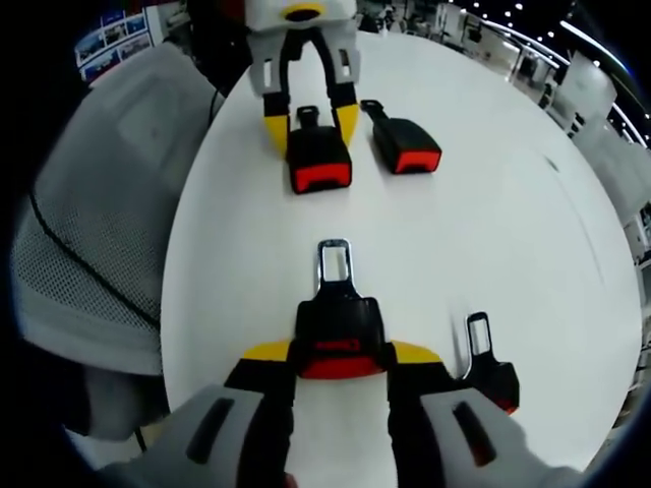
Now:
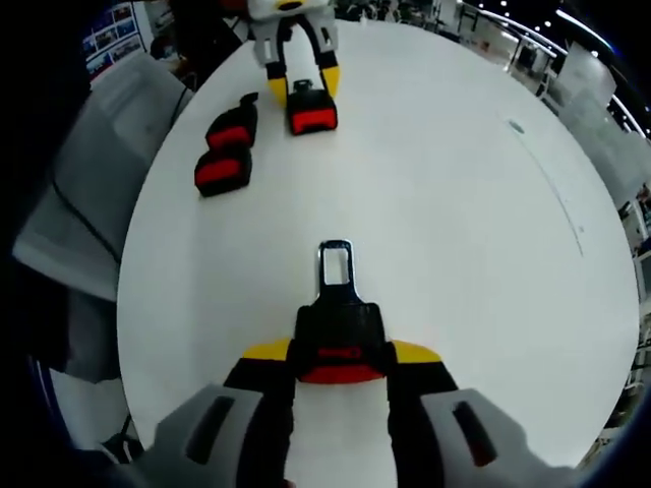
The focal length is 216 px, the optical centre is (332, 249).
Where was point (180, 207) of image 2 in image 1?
[249, 255]
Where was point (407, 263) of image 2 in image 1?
[509, 320]
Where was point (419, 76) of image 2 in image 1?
[468, 105]
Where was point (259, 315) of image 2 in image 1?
hidden
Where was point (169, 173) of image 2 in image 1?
[215, 199]
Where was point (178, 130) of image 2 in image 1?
[214, 141]
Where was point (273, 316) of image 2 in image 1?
hidden
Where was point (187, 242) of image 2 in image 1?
[275, 309]
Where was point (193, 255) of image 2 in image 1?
[290, 328]
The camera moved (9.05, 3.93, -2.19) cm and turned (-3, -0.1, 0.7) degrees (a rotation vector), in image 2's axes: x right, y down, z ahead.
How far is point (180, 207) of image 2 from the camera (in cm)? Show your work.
Same point in image 1: (249, 255)
Lens distortion: too large to triangulate
Depth ≈ 17.4 cm
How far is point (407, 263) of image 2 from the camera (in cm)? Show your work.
Same point in image 1: (509, 320)
Lens distortion: too large to triangulate
Depth ≈ 14.8 cm
